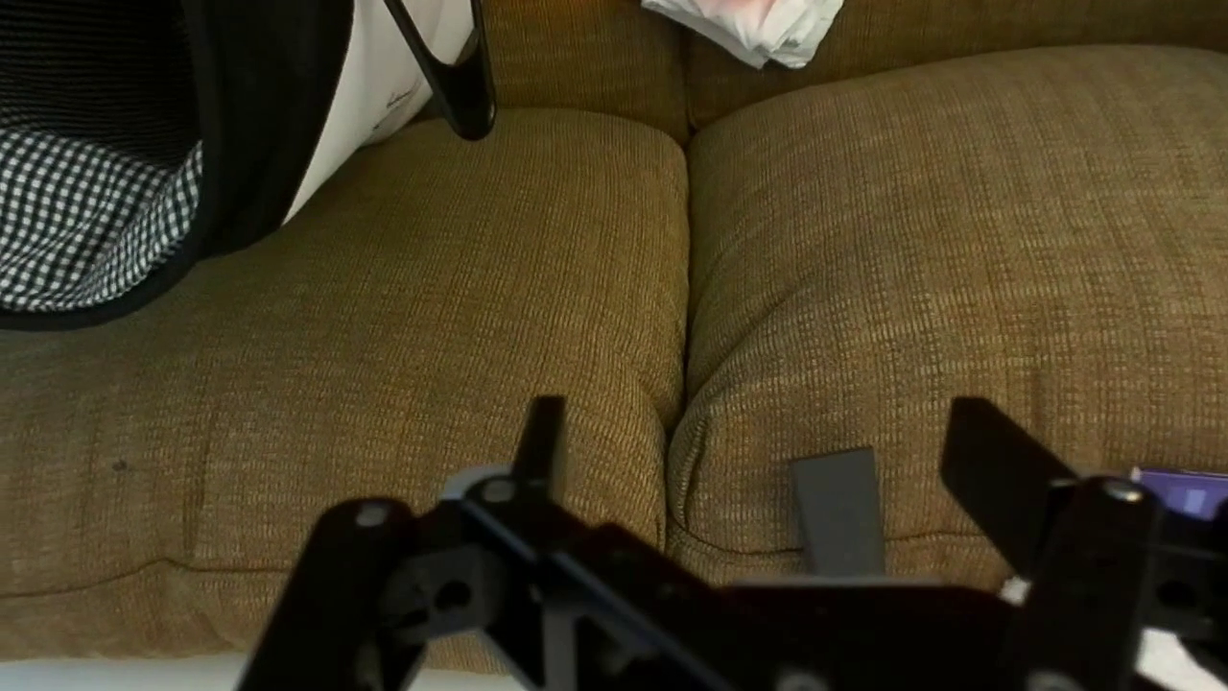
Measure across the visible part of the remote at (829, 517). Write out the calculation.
True span ≈ 5.0 cm
Edge pixels: (794, 522), (880, 512)
Span in the image = √((880 − 794)² + (522 − 512)²) = 87 px
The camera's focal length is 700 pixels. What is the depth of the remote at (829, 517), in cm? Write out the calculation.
Distance = focal length × true span ÷ span in the image = 700 × 5.0 ÷ 87 = 40.2 cm
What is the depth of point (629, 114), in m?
0.69
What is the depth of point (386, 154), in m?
0.59
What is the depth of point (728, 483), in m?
0.44
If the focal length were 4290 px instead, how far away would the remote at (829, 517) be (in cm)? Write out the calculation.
Distance = focal length × true span ÷ span in the image = 4290 × 5.0 ÷ 87 = 246.6 cm
